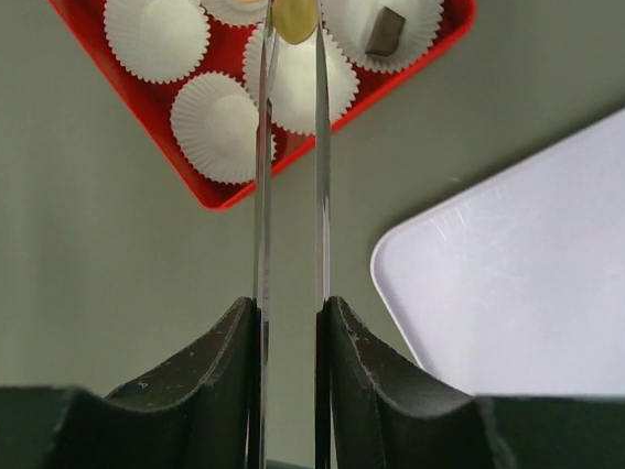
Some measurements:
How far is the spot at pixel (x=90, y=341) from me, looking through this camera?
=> Approx. 386 mm
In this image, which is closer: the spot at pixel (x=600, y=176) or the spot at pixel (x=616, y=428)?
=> The spot at pixel (x=616, y=428)
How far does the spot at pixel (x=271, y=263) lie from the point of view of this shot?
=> Approx. 347 mm
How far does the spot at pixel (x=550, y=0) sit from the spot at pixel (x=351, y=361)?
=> Approx. 300 mm
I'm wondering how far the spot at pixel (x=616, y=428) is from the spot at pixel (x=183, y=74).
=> Approx. 310 mm
